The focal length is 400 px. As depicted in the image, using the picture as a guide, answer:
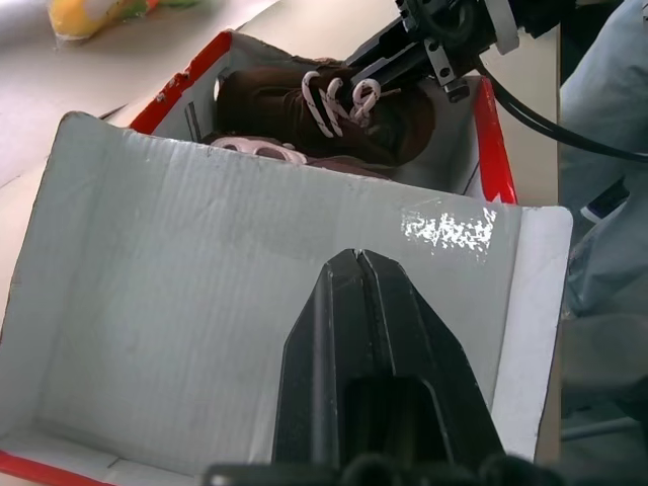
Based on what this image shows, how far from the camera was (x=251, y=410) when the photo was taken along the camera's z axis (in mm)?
121

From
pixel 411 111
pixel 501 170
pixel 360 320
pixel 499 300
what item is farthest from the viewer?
pixel 411 111

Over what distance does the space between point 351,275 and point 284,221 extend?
0.209 ft

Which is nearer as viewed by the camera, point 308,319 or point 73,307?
point 308,319

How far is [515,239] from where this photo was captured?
5.03 inches

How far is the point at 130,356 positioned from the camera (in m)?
0.133

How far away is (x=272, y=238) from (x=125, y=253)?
5.3 centimetres

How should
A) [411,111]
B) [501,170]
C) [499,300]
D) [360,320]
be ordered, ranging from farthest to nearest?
[411,111]
[501,170]
[499,300]
[360,320]

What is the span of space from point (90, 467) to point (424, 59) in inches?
8.78

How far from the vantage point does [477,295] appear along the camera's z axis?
12.5 cm

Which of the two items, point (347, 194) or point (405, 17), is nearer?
point (347, 194)

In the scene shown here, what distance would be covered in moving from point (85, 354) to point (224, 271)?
0.056m

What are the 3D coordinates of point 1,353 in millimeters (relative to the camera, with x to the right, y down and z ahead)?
(-102, 35, 125)

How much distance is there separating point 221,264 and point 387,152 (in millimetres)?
133

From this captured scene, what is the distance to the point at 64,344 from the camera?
0.448 feet

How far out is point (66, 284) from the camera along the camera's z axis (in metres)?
0.138

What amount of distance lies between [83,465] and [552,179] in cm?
34.0

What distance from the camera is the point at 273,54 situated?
10.31 inches

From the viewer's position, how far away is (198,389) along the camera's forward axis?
0.420ft

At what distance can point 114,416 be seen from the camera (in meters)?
0.130

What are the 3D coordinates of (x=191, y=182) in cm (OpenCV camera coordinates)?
(-4.7, -2.2, 14.0)

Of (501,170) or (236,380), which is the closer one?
(236,380)

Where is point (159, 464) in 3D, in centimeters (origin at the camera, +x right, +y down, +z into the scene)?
(-5.2, 6.9, 12.3)
